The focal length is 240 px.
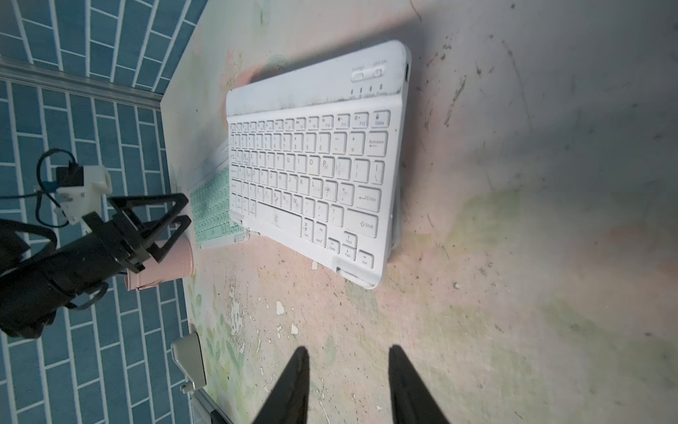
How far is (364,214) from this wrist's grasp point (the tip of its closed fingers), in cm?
9.6

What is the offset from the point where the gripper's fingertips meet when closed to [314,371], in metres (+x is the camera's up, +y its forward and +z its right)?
(-0.112, 0.179, -0.032)

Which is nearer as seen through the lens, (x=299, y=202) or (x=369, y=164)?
(x=369, y=164)

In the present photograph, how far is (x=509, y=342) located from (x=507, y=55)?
155 millimetres

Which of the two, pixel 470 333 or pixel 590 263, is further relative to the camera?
pixel 470 333

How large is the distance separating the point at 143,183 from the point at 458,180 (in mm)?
779

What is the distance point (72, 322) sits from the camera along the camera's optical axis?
0.527 meters

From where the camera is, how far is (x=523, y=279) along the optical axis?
0.137m

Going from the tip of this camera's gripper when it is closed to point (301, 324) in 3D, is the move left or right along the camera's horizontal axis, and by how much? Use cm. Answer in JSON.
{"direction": "left", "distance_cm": 4.8}

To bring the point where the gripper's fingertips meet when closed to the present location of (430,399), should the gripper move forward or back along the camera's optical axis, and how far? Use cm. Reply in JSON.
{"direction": "back", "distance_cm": 2.8}

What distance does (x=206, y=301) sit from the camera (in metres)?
0.516

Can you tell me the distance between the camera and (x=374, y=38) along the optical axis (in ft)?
0.611

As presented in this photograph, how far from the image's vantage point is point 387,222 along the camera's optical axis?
160 mm

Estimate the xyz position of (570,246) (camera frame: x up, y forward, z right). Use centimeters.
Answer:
(-1.3, 12.2, 11.8)

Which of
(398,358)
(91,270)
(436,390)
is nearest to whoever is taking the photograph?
(398,358)

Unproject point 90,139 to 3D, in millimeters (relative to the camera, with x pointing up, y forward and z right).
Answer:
(180, 572, -605)

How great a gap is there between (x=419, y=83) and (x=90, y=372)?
83.8cm

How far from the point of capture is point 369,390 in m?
0.222

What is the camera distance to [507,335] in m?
0.144

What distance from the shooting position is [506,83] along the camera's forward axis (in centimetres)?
13.4

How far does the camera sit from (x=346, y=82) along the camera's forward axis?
17.2 cm

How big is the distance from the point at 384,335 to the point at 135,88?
0.823 m

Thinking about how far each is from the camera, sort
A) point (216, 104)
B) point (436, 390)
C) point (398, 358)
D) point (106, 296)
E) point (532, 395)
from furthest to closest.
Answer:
point (106, 296)
point (216, 104)
point (436, 390)
point (532, 395)
point (398, 358)

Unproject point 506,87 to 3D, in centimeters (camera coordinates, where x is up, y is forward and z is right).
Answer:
(6.9, 13.4, 9.3)

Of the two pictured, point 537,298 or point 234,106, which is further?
point 234,106

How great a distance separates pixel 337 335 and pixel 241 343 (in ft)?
0.821

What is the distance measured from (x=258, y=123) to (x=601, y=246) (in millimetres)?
280
